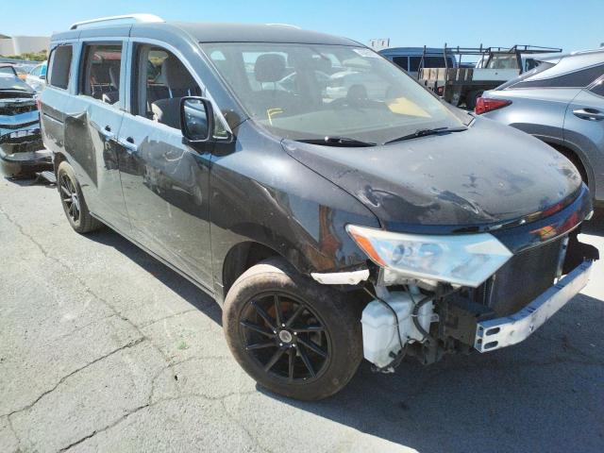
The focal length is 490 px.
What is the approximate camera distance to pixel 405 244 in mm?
1972

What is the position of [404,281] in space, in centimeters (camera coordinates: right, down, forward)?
(43, 23, 207)

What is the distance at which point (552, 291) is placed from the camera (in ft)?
7.97

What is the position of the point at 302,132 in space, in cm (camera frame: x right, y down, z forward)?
(0, -48, 253)

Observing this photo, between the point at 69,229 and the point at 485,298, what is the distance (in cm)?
453

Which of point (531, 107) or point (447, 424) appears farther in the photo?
point (531, 107)

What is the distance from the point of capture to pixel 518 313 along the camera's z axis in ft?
7.26

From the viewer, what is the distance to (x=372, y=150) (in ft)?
8.04

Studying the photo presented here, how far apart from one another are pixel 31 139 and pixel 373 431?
6798 mm

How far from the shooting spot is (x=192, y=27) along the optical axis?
10.1ft

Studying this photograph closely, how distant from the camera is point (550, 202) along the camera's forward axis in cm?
232

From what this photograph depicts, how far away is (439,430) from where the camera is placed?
95.8 inches

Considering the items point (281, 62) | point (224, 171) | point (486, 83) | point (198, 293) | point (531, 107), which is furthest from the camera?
point (486, 83)

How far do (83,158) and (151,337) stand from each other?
1.85 meters

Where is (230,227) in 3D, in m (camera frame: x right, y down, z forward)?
(-0.38, 0.01, 2.59)

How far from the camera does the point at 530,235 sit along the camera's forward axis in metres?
2.17

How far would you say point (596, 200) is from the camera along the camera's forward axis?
4.77m

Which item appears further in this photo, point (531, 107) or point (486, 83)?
point (486, 83)

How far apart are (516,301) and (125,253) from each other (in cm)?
350

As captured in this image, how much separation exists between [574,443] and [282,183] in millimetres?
1857

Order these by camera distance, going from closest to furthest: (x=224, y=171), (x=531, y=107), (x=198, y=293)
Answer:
1. (x=224, y=171)
2. (x=198, y=293)
3. (x=531, y=107)

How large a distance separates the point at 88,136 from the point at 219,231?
1998 millimetres

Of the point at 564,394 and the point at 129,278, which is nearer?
the point at 564,394
